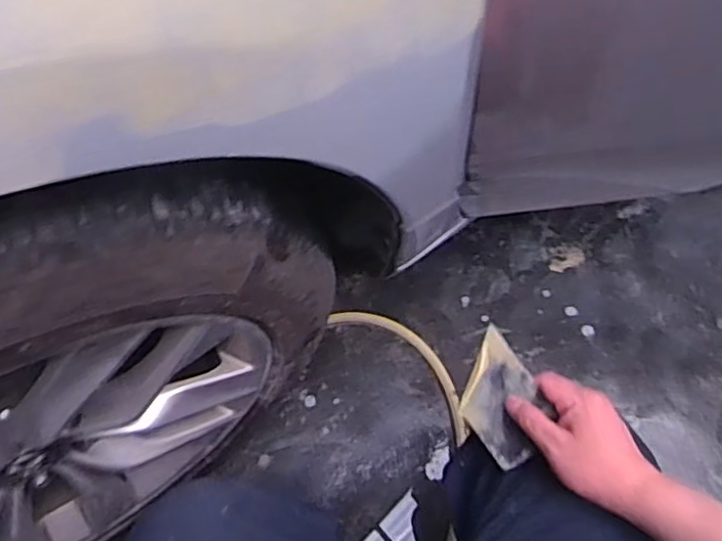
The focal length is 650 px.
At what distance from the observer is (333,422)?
0.915m

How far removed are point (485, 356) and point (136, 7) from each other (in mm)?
420

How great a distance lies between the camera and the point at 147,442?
0.672m

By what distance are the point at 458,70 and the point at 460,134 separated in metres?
0.092

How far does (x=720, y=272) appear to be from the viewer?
1.019m

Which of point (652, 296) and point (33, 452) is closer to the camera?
point (33, 452)

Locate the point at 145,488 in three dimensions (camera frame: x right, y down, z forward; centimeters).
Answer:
(-25.6, 25.9, 77.3)

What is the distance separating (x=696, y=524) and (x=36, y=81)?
1.634ft

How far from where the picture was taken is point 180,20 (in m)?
0.266

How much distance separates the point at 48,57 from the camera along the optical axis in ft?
0.771

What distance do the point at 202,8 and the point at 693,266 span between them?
955 mm

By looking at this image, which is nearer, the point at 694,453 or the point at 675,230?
the point at 694,453

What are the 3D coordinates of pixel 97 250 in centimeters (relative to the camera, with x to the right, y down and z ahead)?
(-15.2, -1.2, 37.0)

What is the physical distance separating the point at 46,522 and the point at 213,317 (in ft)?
1.337

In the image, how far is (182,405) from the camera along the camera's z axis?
0.649 metres

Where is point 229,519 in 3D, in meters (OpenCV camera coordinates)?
(-0.116, 0.219, 0.577)

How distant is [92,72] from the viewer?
0.251m

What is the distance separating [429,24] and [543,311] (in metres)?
0.699

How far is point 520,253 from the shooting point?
40.07 inches

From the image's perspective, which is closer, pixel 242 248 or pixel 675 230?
pixel 242 248

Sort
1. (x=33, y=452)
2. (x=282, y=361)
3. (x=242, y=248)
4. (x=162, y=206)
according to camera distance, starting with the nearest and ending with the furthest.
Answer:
(x=162, y=206) < (x=242, y=248) < (x=33, y=452) < (x=282, y=361)

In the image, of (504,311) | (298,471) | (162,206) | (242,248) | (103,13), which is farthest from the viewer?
(504,311)

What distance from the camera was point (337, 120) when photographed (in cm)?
37.8
